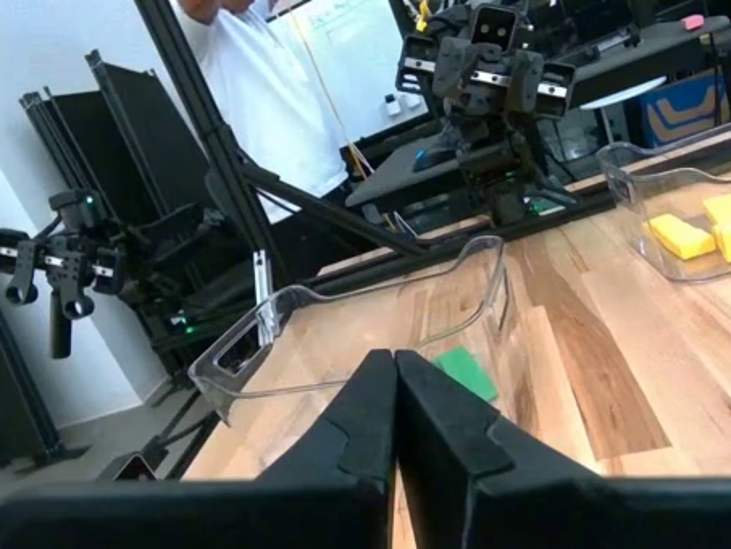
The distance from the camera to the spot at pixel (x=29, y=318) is 2.88 m.
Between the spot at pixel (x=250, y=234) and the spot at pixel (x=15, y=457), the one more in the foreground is the spot at pixel (x=250, y=234).
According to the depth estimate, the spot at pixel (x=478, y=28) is 0.56 m from the camera.
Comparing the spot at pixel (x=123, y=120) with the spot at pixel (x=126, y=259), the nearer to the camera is the spot at pixel (x=126, y=259).
